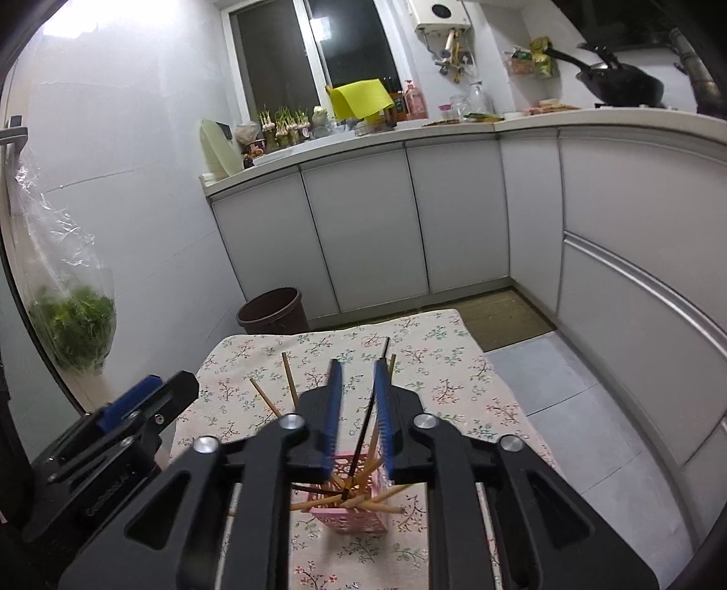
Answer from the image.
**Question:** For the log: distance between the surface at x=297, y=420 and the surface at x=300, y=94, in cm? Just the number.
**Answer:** 179.4

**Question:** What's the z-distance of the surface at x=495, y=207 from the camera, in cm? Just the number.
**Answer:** 102.1

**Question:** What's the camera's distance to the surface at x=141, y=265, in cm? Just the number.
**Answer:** 57.1

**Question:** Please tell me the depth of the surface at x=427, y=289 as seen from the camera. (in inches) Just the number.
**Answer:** 46.8

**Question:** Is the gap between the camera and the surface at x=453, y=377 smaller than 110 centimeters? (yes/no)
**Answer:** yes

